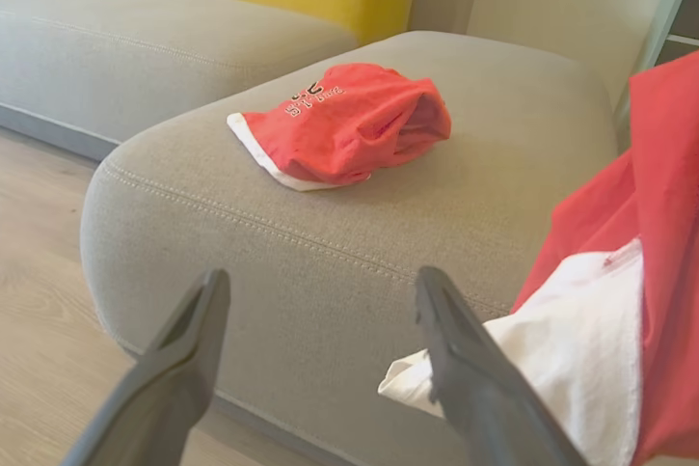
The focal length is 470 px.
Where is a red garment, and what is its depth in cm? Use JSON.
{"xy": [362, 122], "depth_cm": 40.3}
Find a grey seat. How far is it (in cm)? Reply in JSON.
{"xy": [324, 252], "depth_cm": 40.3}
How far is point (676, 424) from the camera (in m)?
0.19
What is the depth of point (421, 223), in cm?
40.6
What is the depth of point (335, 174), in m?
0.41
